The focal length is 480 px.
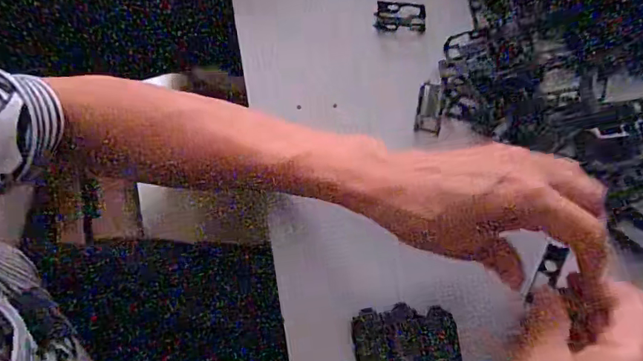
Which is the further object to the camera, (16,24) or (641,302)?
(16,24)

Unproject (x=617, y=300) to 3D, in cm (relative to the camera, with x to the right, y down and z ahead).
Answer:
(16.2, 6.6, 25.6)

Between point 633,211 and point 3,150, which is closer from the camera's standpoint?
point 3,150

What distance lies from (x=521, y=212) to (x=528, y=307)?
0.273 ft

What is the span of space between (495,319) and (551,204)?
0.097 metres

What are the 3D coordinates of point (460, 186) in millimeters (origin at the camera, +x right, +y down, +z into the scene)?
(73, 3, 248)

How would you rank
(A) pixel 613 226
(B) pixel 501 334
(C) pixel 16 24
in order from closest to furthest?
(B) pixel 501 334 → (A) pixel 613 226 → (C) pixel 16 24

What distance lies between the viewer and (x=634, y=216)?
329 millimetres

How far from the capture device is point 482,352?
29.9 centimetres

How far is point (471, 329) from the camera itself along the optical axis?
303mm

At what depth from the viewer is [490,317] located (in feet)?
0.983

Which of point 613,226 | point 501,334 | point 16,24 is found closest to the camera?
point 501,334

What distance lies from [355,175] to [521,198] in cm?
8.7

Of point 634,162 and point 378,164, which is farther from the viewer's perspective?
point 634,162

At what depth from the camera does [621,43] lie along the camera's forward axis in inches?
14.07

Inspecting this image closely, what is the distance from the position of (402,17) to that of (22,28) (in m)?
0.426

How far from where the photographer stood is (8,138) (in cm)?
25.7

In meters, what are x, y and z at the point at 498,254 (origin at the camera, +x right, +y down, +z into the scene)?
(0.104, 0.043, 0.275)

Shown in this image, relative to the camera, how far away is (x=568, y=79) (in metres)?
0.359

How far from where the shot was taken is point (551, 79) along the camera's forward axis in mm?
361

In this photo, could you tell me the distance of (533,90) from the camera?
360mm

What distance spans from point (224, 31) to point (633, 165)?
1.471ft

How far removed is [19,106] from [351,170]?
0.185 m
